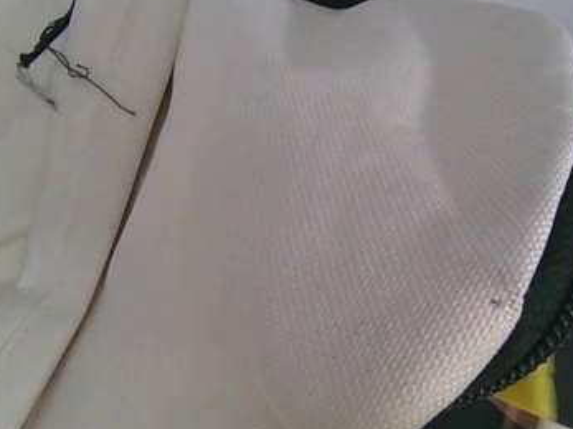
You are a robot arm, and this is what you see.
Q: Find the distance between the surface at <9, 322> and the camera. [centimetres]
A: 27cm
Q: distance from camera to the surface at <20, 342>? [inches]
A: 10in
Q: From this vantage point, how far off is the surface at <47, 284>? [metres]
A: 0.28m
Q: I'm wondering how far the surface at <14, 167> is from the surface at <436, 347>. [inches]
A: 11in
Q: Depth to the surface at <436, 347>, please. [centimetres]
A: 8cm
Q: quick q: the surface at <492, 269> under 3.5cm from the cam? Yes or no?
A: no
